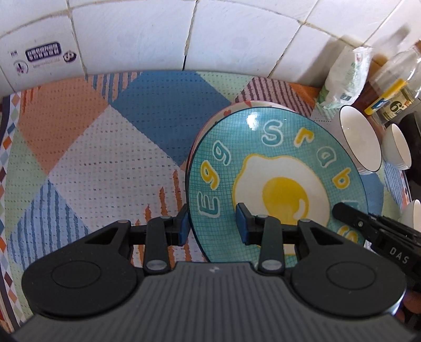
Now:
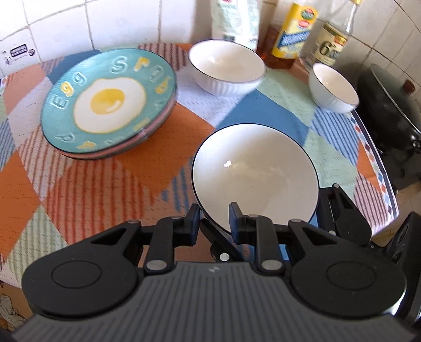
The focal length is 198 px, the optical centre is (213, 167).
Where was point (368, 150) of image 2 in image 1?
[406, 193]
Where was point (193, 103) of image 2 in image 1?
hidden
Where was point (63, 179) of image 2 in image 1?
hidden
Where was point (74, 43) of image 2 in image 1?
[156, 53]
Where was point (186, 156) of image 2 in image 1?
hidden
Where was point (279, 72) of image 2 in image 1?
hidden
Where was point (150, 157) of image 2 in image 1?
hidden
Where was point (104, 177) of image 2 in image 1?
hidden
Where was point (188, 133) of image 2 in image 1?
hidden
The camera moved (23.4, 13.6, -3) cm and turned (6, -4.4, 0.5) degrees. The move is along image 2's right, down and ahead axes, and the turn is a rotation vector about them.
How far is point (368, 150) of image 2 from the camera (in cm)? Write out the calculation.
Same point in image 1: (406, 193)
Lens distortion: too large to triangulate
Depth ≈ 31.9 cm
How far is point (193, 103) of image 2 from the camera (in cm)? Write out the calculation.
Same point in image 1: hidden, so can't triangulate
Depth ≈ 28.2 cm
